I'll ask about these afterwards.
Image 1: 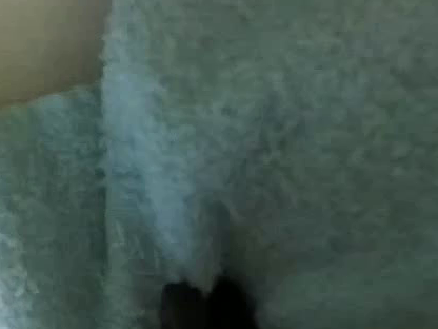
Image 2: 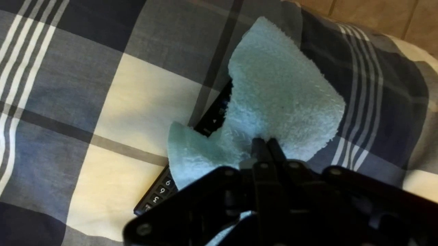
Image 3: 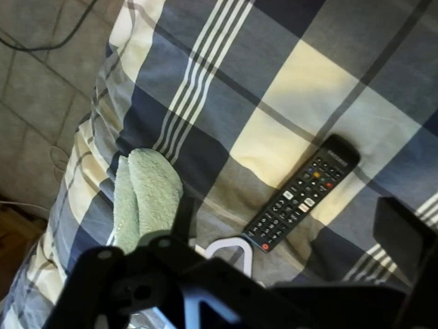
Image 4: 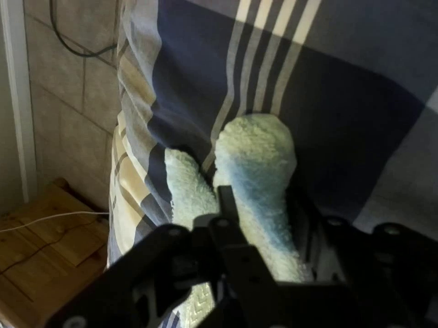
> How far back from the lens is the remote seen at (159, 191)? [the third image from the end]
Somewhere near 0.21 metres.
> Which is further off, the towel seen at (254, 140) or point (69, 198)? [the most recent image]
Point (69, 198), I'd say.
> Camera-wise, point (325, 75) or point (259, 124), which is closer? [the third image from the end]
Point (259, 124) is closest.
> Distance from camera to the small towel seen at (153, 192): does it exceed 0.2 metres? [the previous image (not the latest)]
yes
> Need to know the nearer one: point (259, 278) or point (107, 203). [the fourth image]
I'd say point (259, 278).
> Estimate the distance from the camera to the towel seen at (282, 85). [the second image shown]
0.17 metres from the camera.
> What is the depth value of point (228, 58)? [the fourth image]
About 0.18 metres.
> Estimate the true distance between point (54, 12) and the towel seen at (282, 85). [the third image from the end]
My estimate is 0.20 metres.
